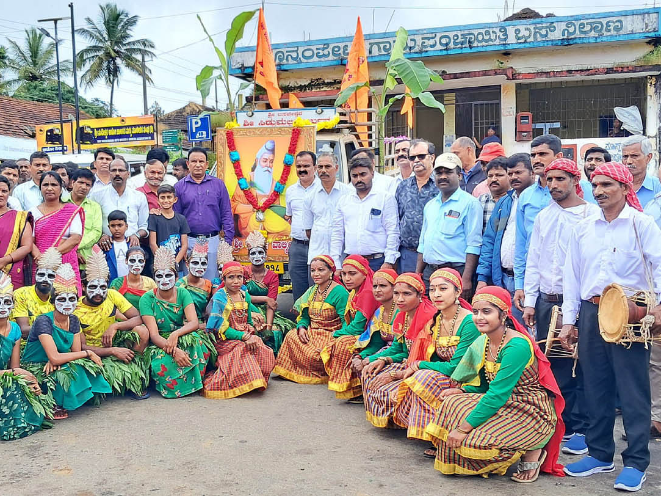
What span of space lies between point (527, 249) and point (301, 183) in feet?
9.71

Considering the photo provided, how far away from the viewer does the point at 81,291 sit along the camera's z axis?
6.20 metres

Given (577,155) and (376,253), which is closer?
(376,253)

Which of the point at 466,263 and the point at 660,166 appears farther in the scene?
the point at 466,263

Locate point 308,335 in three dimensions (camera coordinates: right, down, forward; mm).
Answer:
(-188, 733, 6585)

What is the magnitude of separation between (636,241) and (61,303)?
3755 millimetres

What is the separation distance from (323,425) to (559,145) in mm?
2594

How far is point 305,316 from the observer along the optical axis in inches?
267

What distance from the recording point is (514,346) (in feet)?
13.9

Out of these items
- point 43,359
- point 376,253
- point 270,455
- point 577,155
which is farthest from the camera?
point 577,155

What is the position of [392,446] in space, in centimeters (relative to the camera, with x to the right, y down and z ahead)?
(38, 123, 488)

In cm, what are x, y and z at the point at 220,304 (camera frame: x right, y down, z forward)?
(-93, 48, 652)

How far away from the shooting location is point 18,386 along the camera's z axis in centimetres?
505

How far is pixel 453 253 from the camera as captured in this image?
20.2ft

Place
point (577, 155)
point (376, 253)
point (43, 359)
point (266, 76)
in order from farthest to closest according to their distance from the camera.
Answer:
point (577, 155) → point (266, 76) → point (376, 253) → point (43, 359)

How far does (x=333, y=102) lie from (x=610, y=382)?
55.2ft

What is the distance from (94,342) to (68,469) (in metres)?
1.70

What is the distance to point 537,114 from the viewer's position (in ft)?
65.5

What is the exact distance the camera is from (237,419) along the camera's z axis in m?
5.47

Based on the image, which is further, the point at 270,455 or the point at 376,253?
the point at 376,253

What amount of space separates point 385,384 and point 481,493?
122 cm

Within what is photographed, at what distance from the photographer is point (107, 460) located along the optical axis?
4.53 m

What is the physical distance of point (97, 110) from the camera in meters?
41.4
